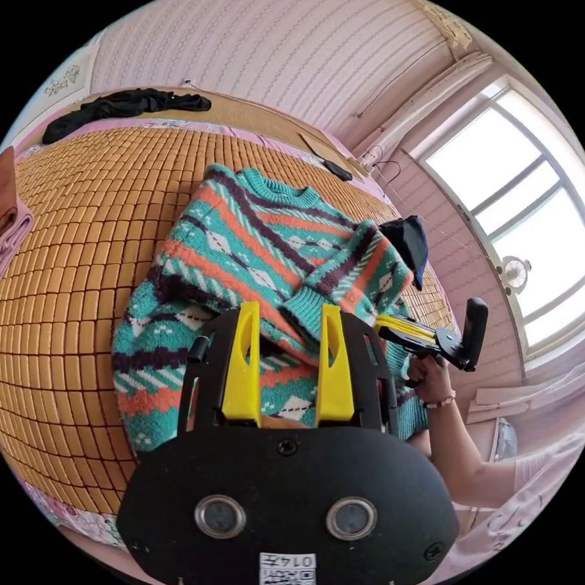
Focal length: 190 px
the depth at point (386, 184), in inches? 65.7 in
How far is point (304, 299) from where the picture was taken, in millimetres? 282 mm
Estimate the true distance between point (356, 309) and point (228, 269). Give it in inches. 9.0 in
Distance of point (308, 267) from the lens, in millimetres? 343 mm
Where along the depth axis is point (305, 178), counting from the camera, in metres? 0.589 m
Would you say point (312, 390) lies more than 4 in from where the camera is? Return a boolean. true
